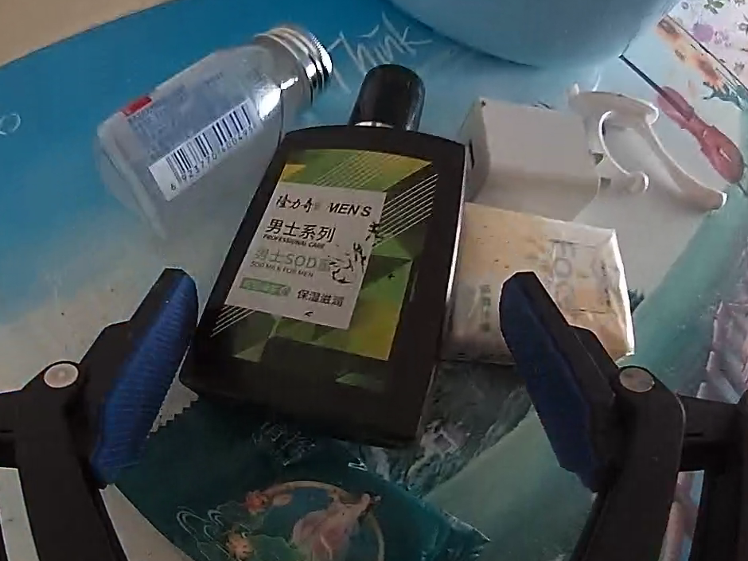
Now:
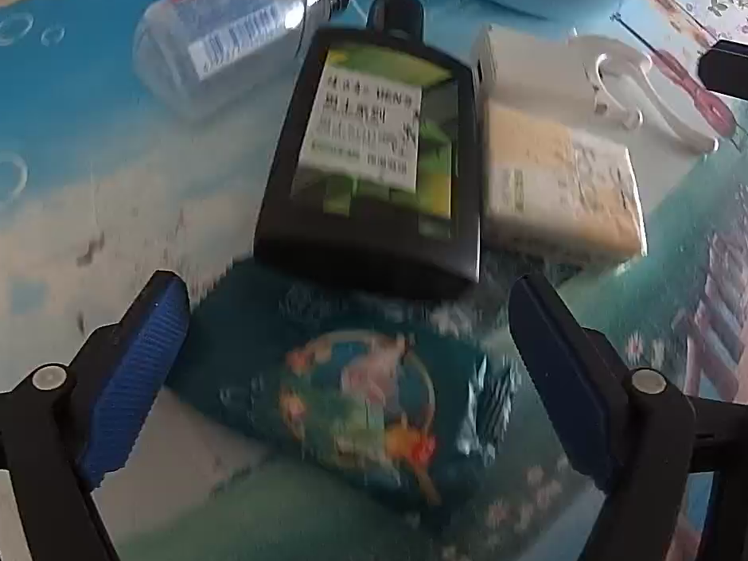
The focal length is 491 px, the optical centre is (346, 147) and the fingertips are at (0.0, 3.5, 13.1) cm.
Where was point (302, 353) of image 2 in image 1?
[261, 495]
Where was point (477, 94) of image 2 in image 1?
[466, 181]
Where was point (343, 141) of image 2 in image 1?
[276, 274]
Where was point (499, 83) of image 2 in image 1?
[492, 167]
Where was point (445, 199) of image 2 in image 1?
[386, 333]
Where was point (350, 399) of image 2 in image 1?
[297, 549]
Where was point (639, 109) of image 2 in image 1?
[644, 171]
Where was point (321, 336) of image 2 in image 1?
[284, 483]
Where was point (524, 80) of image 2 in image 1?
[519, 163]
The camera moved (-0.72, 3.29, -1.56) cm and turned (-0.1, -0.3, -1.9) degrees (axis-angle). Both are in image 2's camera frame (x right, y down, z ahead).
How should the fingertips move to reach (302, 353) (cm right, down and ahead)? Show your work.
Same point in image 1: (261, 495)
Lens distortion: too large to triangulate
Depth by eye: about 11.9 cm
Right of the camera: about -1.1 cm
Down from the camera: about 5.3 cm
Offset = (right, down, depth) - fingertips = (-1.1, 5.3, 11.9) - (0.0, 3.5, 13.1) = (-1.1, 1.8, -1.2) cm
Between the fingers? maybe
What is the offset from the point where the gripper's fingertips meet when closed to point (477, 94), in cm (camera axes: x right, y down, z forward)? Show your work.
Same point in image 1: (466, 181)
Lens distortion: small
With the camera's turn undone = (466, 181) rotated by (0.1, 0.3, 1.9) degrees = (468, 184)
Shift in y = 184 - 94 = 90 px
Pixels from centre = 184 - 147 = 37 px
Depth = (focal length * move down - pixels from centre * move ahead) / shift = (491 * 3.29 - 37 * (-1.56)) / 90 = (1615.39 - (-57.72)) / 90 = 1673.11 / 90 = 18.6 cm
Right of the camera = (x - centre x) * depth / focal length = (477 - 346) * 18.6 / 491 = 5.0 cm
Down from the camera = (y - centre y) * depth / focal length = (94 - 147) * 18.6 / 491 = -2.0 cm
Offset = (right, down, depth) - fingertips = (5.0, -2.0, 18.6) - (0.0, 3.5, 13.1) = (5.0, -5.5, 5.5) cm
Between the fingers? no
